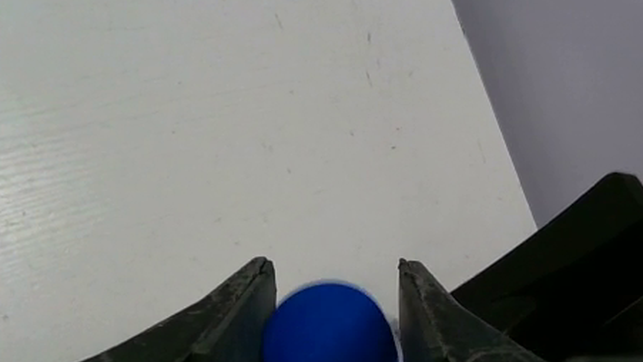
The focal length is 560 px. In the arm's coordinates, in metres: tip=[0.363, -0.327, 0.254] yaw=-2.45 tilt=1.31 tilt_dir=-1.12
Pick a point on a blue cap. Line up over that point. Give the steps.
Blue cap: at (330, 352)
Going straight down, the gripper lands at: (64, 338)
Error right in the image ≈ -0.015 m (measured in the arm's xy plane; from this camera angle, the point appears right of the landing spot)
Error up in the image ≈ -0.023 m
Image right, in the arm's axes = (cos(yaw), sin(yaw)) = (cos(-2.45), sin(-2.45)) = (-0.770, -0.638)
Image up, in the arm's axes = (-sin(yaw), cos(yaw)) = (0.638, -0.770)
Move = error right × image right + error up × image up = -0.015 × (-0.770, -0.638) + (-0.023) × (0.638, -0.770) = (-0.003, 0.027) m
Target = tip + move = (0.363, -0.327) + (-0.003, 0.027) = (0.360, -0.300) m
Distance to move = √((-0.003)² + 0.027²) = 0.027 m
Lined up before moving (within 0.02 m)? 0.027 ≥ 0.02, so no
